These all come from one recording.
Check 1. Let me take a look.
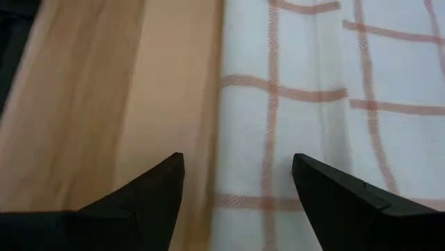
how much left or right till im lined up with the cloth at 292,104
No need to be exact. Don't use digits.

right: twenty-nine millimetres

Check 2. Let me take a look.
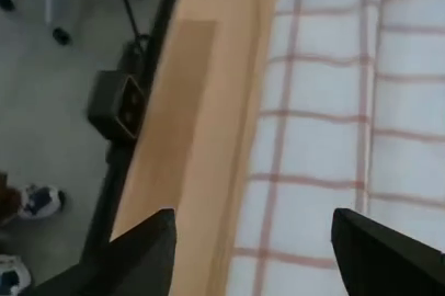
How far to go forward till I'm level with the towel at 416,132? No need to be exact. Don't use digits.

one hundred ninety-two millimetres

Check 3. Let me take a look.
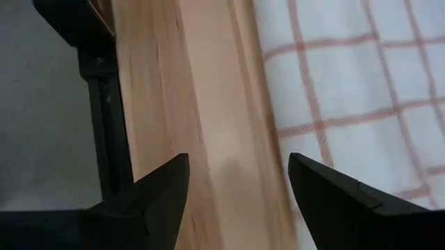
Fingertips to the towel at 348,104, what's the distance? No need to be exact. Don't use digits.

one hundred fifteen millimetres

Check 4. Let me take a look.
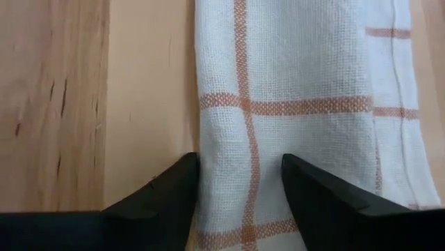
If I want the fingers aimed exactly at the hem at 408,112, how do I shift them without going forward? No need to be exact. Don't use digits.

right: one hundred one millimetres, up: sixteen millimetres

